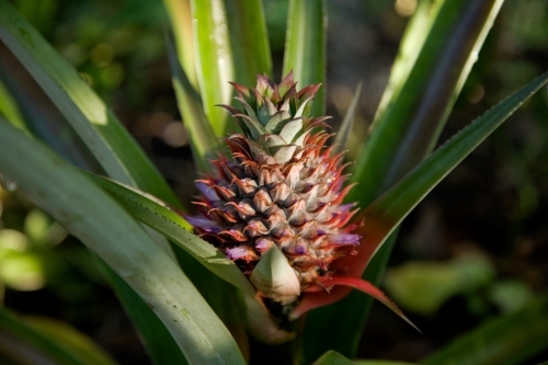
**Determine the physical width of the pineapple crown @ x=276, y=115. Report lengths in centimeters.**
Around 5.5 cm across.

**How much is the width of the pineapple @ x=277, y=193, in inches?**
Something like 3.6 in.

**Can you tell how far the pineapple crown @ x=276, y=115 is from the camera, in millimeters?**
Looks like 441 mm.

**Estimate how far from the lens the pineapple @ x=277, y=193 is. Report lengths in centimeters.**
Somewhere near 45.0 cm.

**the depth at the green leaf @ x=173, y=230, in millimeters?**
It's 393 mm away.

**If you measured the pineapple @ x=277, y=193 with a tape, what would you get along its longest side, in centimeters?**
13.4 cm end to end.

